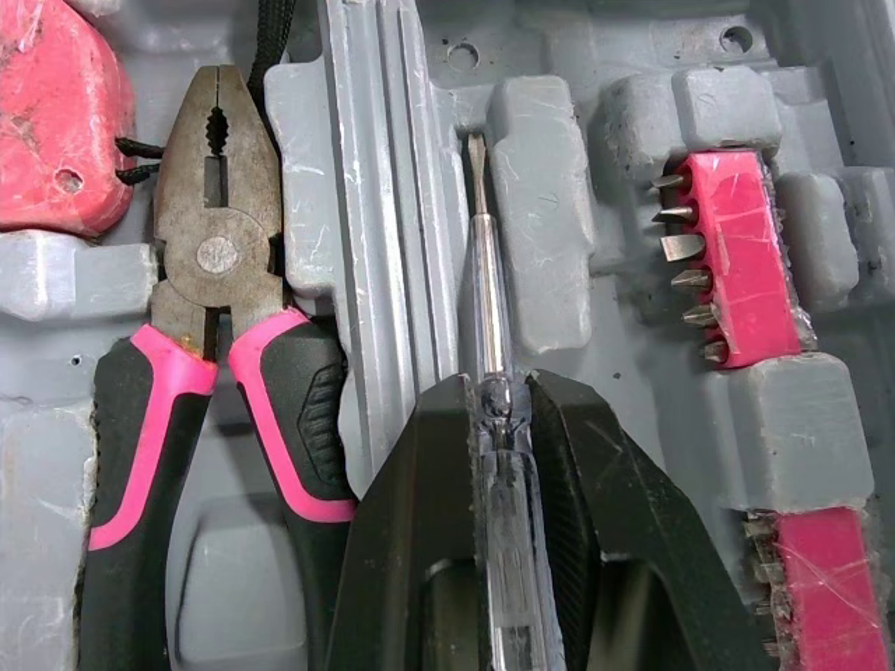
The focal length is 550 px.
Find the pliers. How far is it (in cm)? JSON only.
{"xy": [218, 203], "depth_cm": 11.8}
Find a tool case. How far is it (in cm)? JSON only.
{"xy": [592, 97], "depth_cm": 13.3}
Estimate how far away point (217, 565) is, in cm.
11.4
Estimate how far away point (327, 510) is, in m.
0.10
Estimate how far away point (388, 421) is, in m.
0.11
